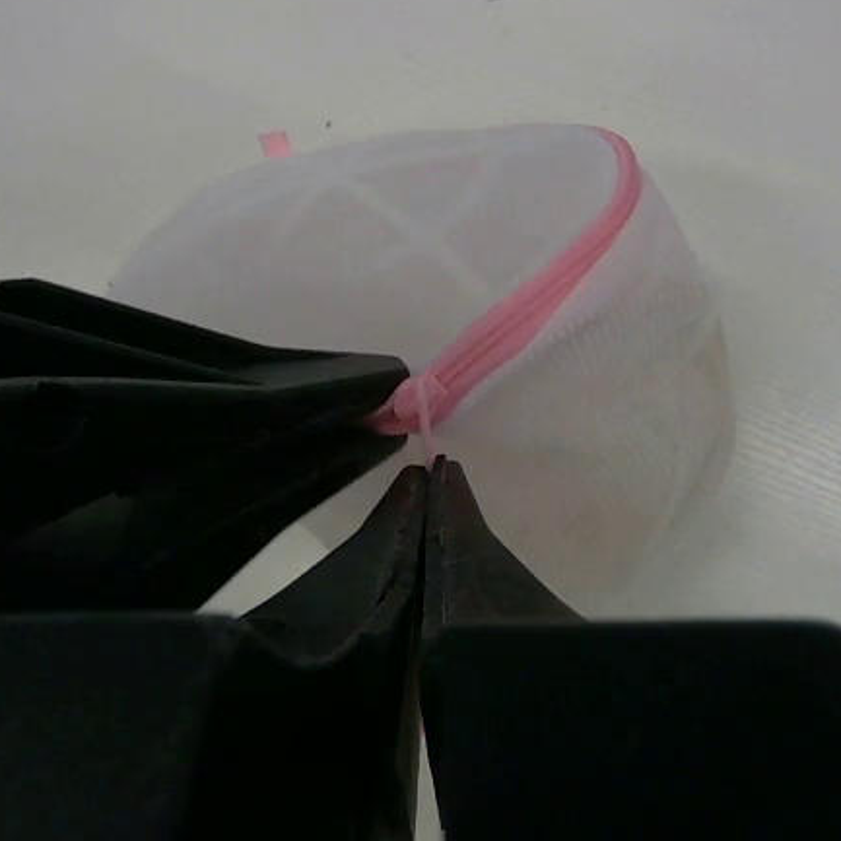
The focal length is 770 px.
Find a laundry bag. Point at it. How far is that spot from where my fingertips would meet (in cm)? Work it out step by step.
Where the fingertips would meet: pixel (433, 479), depth: about 14.9 cm
Laundry bag: pixel (515, 259), depth: about 31.0 cm
Ahead = object depth - fingertip depth = 31.0 - 14.9 = 16.1 cm
Right of the fingertips: about 2.7 cm
Down from the fingertips: about -6.8 cm
Total distance = sqrt(ahead^2 + right^2 + down^2) = sqrt(16.1^2 + 2.7^2 + (-6.8)^2) = 17.7 cm
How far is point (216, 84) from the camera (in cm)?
38.2
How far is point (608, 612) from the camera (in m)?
0.307
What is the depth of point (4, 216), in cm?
40.6
